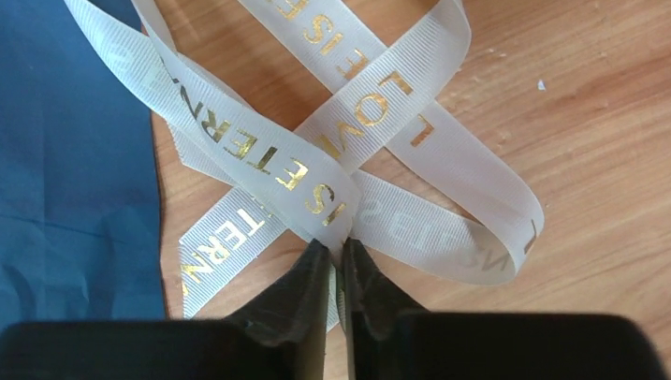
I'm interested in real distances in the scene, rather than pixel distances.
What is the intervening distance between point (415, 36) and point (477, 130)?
4.0cm

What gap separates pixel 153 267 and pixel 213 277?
0.02 meters

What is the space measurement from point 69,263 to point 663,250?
0.744ft

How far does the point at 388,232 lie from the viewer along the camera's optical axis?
151 millimetres

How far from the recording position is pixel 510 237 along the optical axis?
0.15 m

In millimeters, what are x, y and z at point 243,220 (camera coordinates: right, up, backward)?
(-34, -11, -150)

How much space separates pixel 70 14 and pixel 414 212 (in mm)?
141

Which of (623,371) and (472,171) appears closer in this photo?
(623,371)

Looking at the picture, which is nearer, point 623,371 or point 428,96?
point 623,371

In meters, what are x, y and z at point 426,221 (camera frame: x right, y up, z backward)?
(0.034, -0.012, -0.150)

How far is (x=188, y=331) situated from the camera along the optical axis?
34 mm

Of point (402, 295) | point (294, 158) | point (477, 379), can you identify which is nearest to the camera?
point (477, 379)

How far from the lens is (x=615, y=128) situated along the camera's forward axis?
14.3cm

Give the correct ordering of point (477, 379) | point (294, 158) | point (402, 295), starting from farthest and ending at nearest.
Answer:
point (294, 158) → point (402, 295) → point (477, 379)

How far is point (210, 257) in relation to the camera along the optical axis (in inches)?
6.02

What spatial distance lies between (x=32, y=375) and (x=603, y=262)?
17.3 centimetres

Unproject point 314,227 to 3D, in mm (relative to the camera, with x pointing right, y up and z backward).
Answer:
(-7, -14, -144)

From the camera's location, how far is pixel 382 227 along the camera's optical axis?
15.0 centimetres

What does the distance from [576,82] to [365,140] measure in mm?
77

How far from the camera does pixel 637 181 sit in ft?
0.48

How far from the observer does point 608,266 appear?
15.0cm

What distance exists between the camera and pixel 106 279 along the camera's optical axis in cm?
15.4
